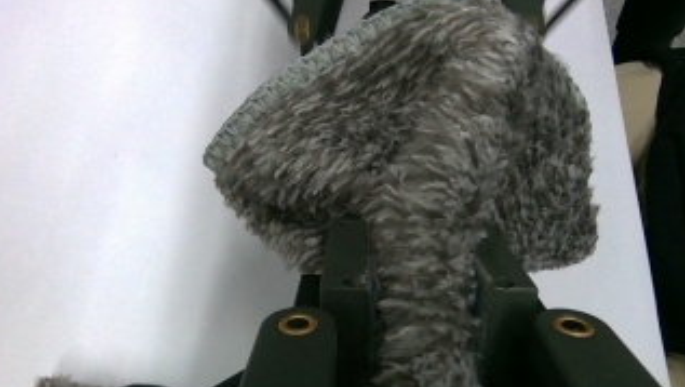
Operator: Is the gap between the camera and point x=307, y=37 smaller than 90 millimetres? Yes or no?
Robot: no
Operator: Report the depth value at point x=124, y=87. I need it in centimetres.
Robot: 22.3 centimetres
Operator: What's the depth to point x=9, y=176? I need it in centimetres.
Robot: 20.9 centimetres
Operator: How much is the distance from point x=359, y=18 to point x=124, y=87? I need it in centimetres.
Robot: 11.5 centimetres
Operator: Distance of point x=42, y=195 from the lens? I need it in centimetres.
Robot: 20.4 centimetres
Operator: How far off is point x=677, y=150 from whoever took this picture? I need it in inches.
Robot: 10.8 inches
